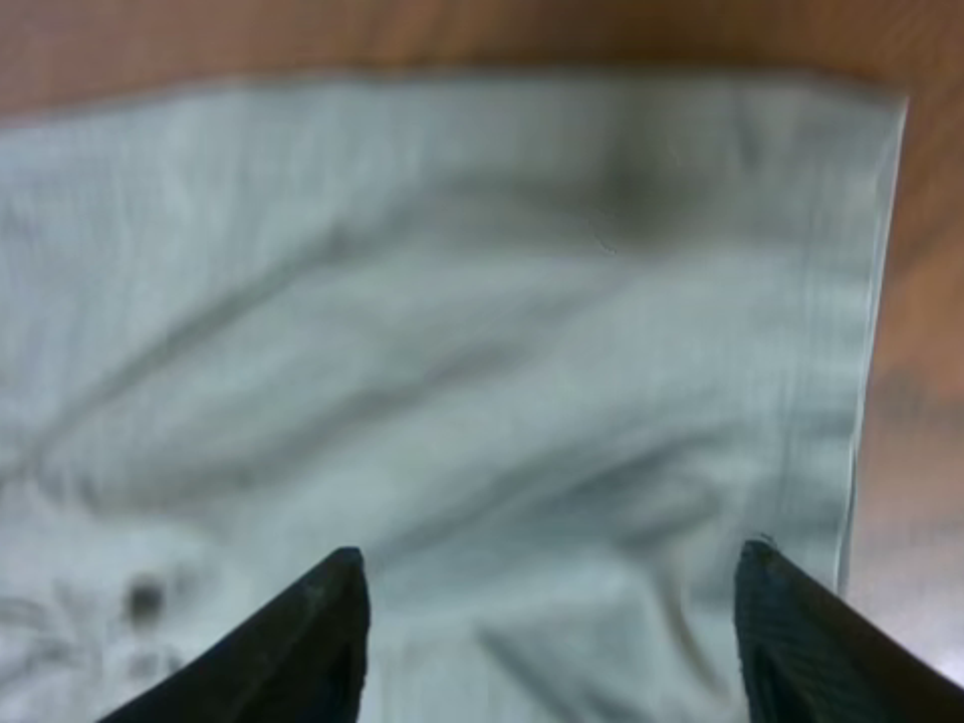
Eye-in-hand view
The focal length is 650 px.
Operator: How far should I advance the hand so its fingertips are level with the fabric located at 438,322?
Robot: Moving straight along its axis, the tool tip reaches the level of the fabric located at 438,322 after 6.4 inches.
Operator: L/R offset to the fabric located at 438,322 from the tips?
Robot: The side-to-side move that centers the gripper on the fabric located at 438,322 is 1.7 inches left.
